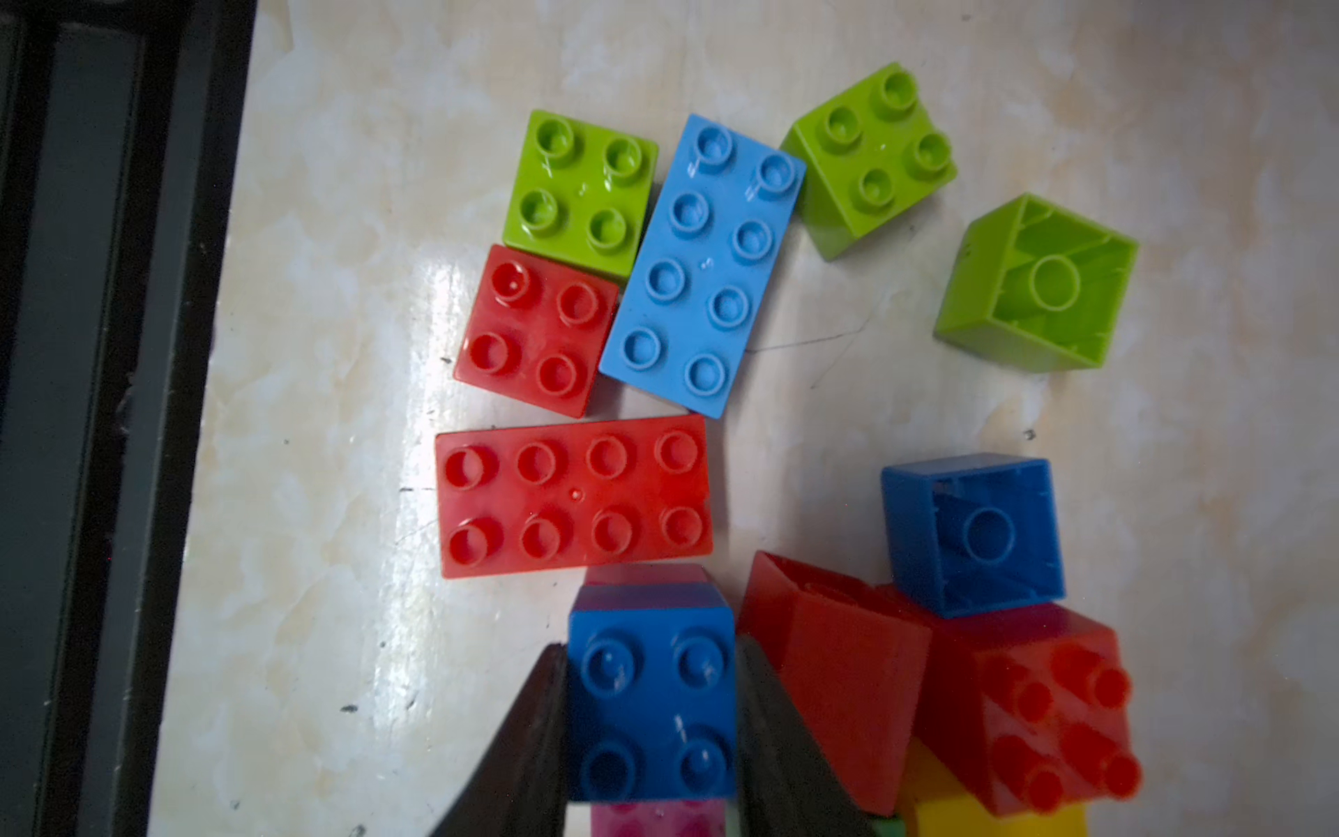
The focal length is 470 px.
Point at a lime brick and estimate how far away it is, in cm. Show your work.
Location: (876, 155)
Endpoints: (827, 102), (897, 214)
Size in pixels = √((897 - 827)² + (214 - 102)²) = 132 px
Actual size ≈ 3.0 cm
Depth = focal length · actual size / size in pixels = 470 · 3.0 / 132 = 10.7 cm
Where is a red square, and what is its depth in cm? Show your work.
Location: (541, 318)
Endpoints: (472, 311), (601, 352)
Size in pixels = √((601 - 472)² + (352 - 311)²) = 135 px
Actual size ≈ 3.1 cm
Depth = focal length · actual size / size in pixels = 470 · 3.1 / 135 = 10.8 cm
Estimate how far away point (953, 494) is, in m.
0.118
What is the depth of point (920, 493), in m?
0.112
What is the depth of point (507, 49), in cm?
13.0
